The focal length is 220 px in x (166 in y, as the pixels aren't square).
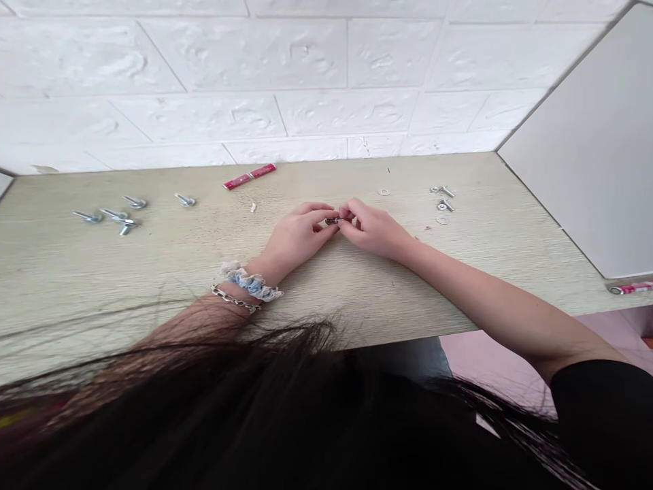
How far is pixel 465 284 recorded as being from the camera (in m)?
0.216

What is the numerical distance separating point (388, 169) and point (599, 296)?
40.5 centimetres

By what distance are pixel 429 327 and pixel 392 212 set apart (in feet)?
0.723

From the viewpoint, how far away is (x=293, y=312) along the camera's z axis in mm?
267

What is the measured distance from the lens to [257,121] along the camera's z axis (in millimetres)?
335

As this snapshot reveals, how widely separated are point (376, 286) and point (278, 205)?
0.739 feet

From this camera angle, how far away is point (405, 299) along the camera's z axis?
0.864 ft

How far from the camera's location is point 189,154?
0.402m

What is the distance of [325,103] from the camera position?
1.002ft

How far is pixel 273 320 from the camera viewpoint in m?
0.264

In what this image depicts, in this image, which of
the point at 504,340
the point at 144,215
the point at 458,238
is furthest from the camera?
the point at 144,215

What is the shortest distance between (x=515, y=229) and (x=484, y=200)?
0.082 meters

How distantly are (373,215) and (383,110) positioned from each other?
0.229 metres

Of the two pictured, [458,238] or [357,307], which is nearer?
[357,307]

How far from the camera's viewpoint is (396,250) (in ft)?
0.818

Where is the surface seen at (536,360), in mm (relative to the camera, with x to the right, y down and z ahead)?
(212, 154, 189)

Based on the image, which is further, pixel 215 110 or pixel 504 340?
pixel 215 110

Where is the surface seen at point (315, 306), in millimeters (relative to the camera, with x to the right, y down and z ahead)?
(-12, 100, 269)

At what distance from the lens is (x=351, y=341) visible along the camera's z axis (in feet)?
0.806

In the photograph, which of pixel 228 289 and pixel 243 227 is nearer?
pixel 228 289

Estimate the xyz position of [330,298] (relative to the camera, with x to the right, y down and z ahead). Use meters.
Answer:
(0.006, 0.089, 0.274)

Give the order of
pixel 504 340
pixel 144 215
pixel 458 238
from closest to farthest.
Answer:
pixel 504 340 → pixel 458 238 → pixel 144 215

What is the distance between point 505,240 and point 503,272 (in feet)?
0.232
